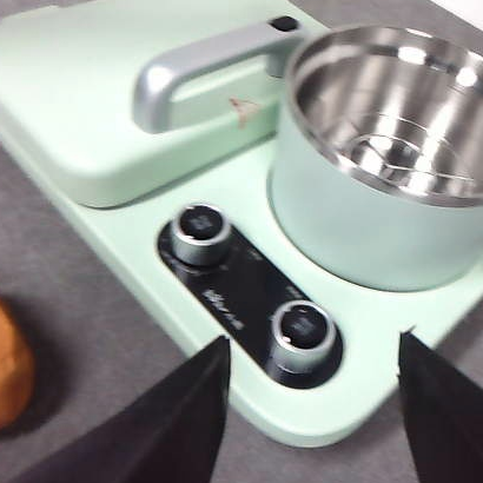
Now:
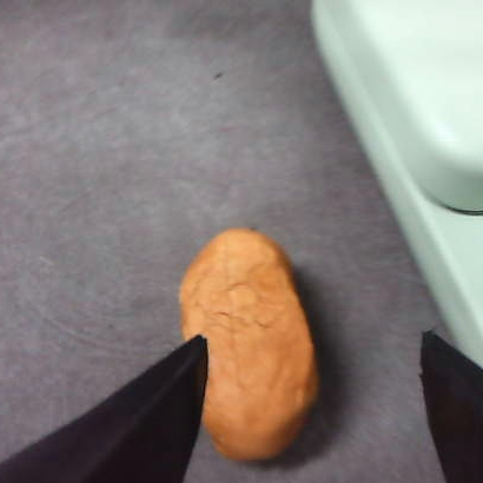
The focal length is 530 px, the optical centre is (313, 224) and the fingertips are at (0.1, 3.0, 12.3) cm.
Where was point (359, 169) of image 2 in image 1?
[49, 209]
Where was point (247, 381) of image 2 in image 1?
out of view
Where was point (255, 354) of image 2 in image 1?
out of view
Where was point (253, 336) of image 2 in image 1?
out of view
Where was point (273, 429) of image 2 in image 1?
out of view
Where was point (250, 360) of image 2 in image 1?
out of view
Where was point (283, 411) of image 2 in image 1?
out of view
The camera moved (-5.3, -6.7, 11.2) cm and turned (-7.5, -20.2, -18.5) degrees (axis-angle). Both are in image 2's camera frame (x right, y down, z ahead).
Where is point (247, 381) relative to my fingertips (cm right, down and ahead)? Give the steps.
Same point in image 1: out of view, so can't triangulate
Depth ≈ 19.5 cm
Right of the camera = (x - centre x) * depth / focal length = (247 - 313) * 19.5 / 530 = -2.4 cm
Down from the camera = (y - centre y) * depth / focal length = (381 - 224) * 19.5 / 530 = 5.8 cm
From the fingertips = (right, down, depth) - fingertips = (-2.4, 5.8, 19.5) - (0.1, 3.0, 12.3) = (-2.5, 2.8, 7.2) cm
Would closing now pinch that exact spot? no
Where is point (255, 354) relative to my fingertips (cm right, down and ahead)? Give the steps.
Same point in image 1: out of view, so can't triangulate
Depth ≈ 19.9 cm
Right of the camera = (x - centre x) * depth / focal length = (255 - 313) * 19.9 / 530 = -2.2 cm
Down from the camera = (y - centre y) * depth / focal length = (354 - 224) * 19.9 / 530 = 4.9 cm
From the fingertips = (right, down, depth) - fingertips = (-2.2, 4.9, 19.9) - (0.1, 3.0, 12.3) = (-2.3, 1.9, 7.6) cm
Would closing now pinch that exact spot? no
